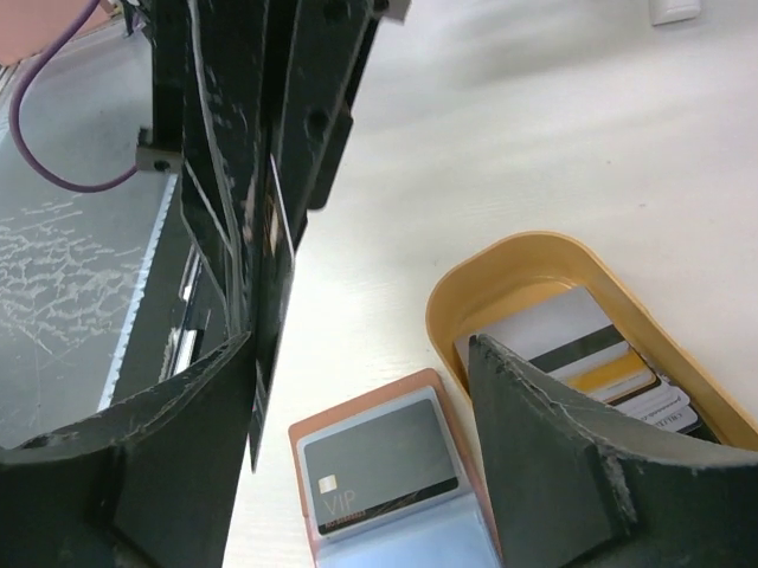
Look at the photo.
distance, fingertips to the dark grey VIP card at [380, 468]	17.0cm
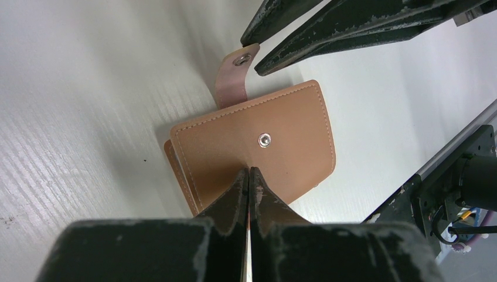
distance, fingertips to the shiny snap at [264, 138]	2.4cm
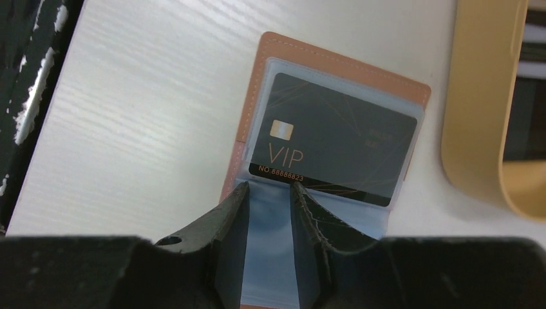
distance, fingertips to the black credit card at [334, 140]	4.4cm
